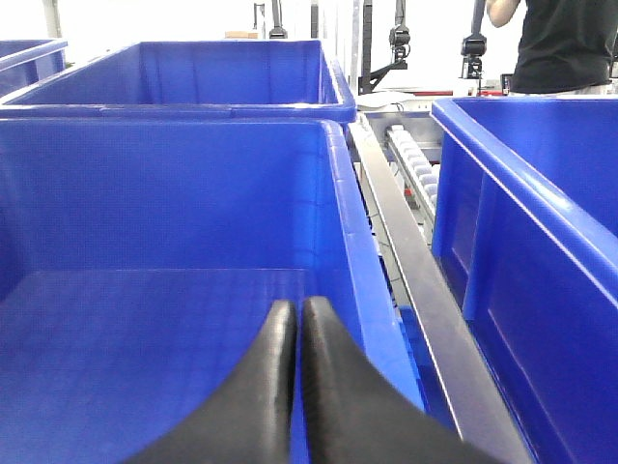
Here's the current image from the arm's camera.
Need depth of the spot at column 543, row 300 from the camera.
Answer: About 29.7 centimeters from the camera.
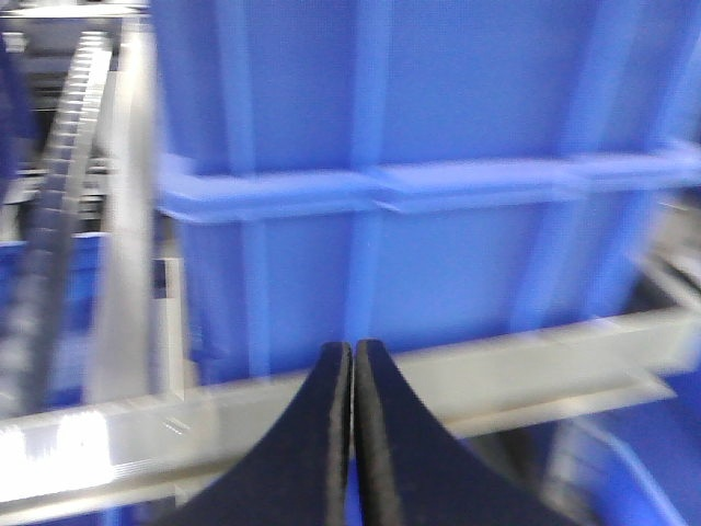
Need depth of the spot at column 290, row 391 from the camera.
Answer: About 27.9 centimeters from the camera.
